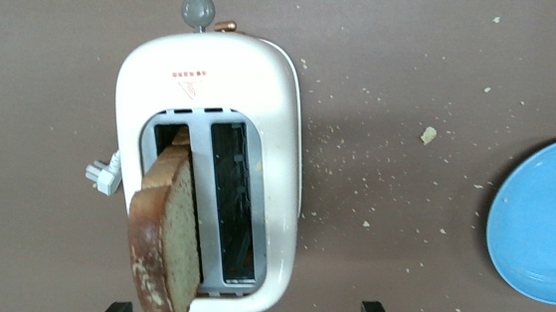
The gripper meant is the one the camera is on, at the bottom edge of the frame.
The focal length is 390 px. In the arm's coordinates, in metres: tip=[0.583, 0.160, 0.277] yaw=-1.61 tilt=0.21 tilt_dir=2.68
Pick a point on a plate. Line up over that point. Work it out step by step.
Plate: pixel (538, 217)
Spot straight below the gripper: (272, 203)
Error right in the image ≈ 0.284 m
Error up in the image ≈ -0.076 m
Image right, in the arm's axes = (cos(yaw), sin(yaw)) = (cos(-1.61), sin(-1.61)) = (-0.039, -0.999)
Image up, in the arm's axes = (-sin(yaw), cos(yaw)) = (0.999, -0.039)
Move = error right × image right + error up × image up = 0.284 × (-0.039, -0.999) + (-0.076) × (0.999, -0.039) = (-0.087, -0.281) m
Goal = tip + move = (0.583, 0.160) + (-0.087, -0.281) = (0.496, -0.121) m
Distance to move = √((-0.087)² + (-0.281)²) = 0.294 m
Lined up before moving (within 0.02 m)? 0.294 ≥ 0.02, so no
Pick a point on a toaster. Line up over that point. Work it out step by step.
Toaster: pixel (224, 84)
Spot straight below the gripper: (272, 203)
Error right in the image ≈ -0.031 m
Error up in the image ≈ 0.085 m
Image right, in the arm's axes = (cos(yaw), sin(yaw)) = (cos(-1.61), sin(-1.61)) = (-0.039, -0.999)
Image up, in the arm's axes = (-sin(yaw), cos(yaw)) = (0.999, -0.039)
Move = error right × image right + error up × image up = -0.031 × (-0.039, -0.999) + 0.085 × (0.999, -0.039) = (0.086, 0.028) m
Goal = tip + move = (0.583, 0.160) + (0.086, 0.028) = (0.669, 0.188) m
Distance to move = √(0.086² + 0.028²) = 0.090 m
Lined up before moving (within 0.02 m)? 0.090 ≥ 0.02, so no
